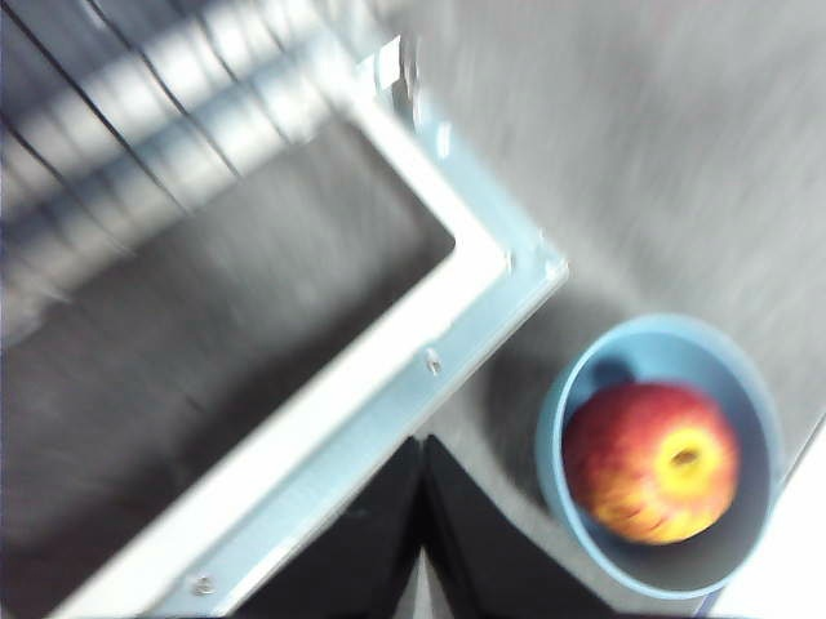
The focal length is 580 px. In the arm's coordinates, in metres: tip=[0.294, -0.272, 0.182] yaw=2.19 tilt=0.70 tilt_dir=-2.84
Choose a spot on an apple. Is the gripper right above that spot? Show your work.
Apple: pixel (649, 448)
Where the gripper would land: (350, 471)
Gap right in the image ≈ 0.127 m
Gap up in the image ≈ 0.010 m
Image right, in the arm's axes = (cos(yaw), sin(yaw)) = (cos(2.19), sin(2.19)) = (-0.580, 0.814)
Image up, in the arm's axes = (-sin(yaw), cos(yaw)) = (-0.814, -0.580)
Move = gap right * image right + gap up * image up = 0.127 * (-0.580, 0.814) + 0.010 * (-0.814, -0.580) = (-0.082, 0.098) m
Goal = tip + move = (0.294, -0.272) + (-0.082, 0.098) = (0.212, -0.174) m
Distance to move = sqrt((-0.082)^2 + 0.098^2) = 0.128 m
Lined up (within 0.02 m)? 0.128 >= 0.02, so no
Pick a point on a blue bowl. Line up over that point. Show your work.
Blue bowl: pixel (678, 348)
Where the gripper would land: (350, 471)
Gap right in the image ≈ 0.160 m
Gap up in the image ≈ 0.059 m
Image right, in the arm's axes = (cos(yaw), sin(yaw)) = (cos(2.19), sin(2.19)) = (-0.580, 0.814)
Image up, in the arm's axes = (-sin(yaw), cos(yaw)) = (-0.814, -0.580)
Move = gap right * image right + gap up * image up = 0.160 * (-0.580, 0.814) + 0.059 * (-0.814, -0.580) = (-0.141, 0.096) m
Goal = tip + move = (0.294, -0.272) + (-0.141, 0.096) = (0.153, -0.176) m
Distance to move = sqrt((-0.141)^2 + 0.096^2) = 0.171 m
Lined up already (within 0.02 m)? 0.171 >= 0.02, so no
